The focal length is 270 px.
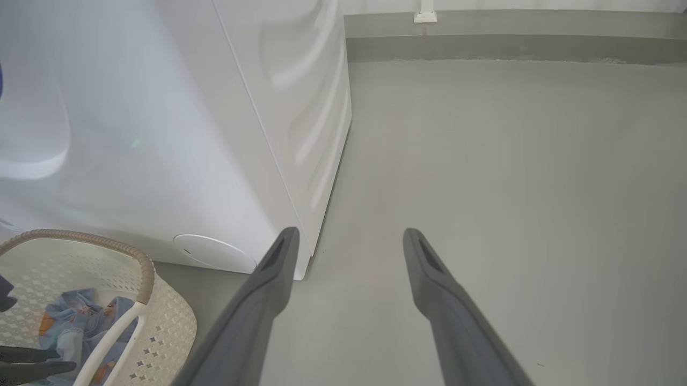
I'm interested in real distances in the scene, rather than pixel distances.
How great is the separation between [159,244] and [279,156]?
0.770ft

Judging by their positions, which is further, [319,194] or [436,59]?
[436,59]

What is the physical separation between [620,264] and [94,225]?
0.773 metres

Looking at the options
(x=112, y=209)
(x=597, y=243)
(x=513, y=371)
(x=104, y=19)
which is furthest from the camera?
(x=597, y=243)

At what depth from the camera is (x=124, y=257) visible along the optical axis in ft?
1.087

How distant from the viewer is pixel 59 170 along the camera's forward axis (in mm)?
260

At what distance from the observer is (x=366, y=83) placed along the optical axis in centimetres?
80.4

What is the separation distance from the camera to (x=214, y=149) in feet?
0.653

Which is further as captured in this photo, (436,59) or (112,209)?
(436,59)

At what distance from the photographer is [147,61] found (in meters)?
0.150

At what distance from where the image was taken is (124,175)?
24.7 cm

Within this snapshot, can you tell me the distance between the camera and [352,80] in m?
0.827

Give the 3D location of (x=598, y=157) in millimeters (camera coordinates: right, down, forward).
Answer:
(523, -114, 516)

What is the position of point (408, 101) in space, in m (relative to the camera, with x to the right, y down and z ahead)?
(0.180, -0.310, 0.719)

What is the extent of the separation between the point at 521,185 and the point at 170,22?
56.5 centimetres

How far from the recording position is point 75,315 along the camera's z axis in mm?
369

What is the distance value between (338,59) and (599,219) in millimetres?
547
